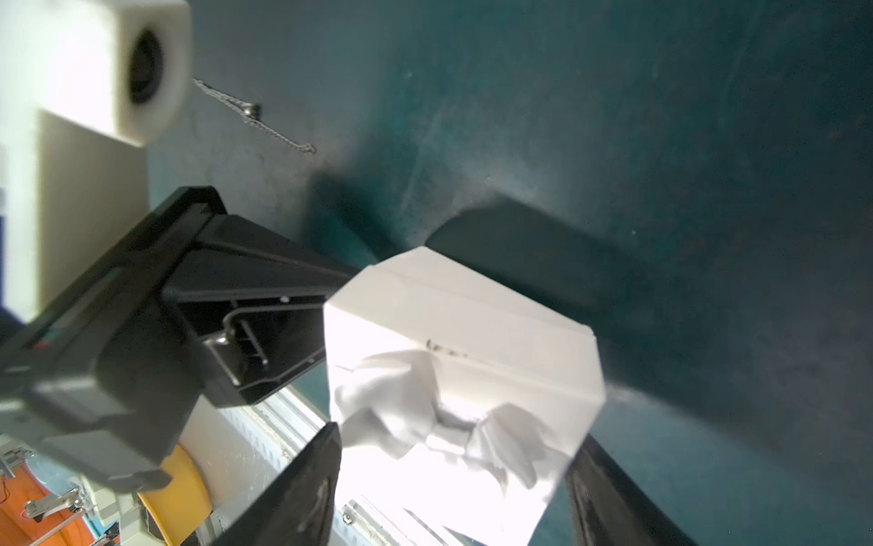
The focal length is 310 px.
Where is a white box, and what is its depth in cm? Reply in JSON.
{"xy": [504, 351], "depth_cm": 8.2}
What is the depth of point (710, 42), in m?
0.07
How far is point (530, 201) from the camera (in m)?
0.10
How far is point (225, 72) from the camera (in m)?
0.16
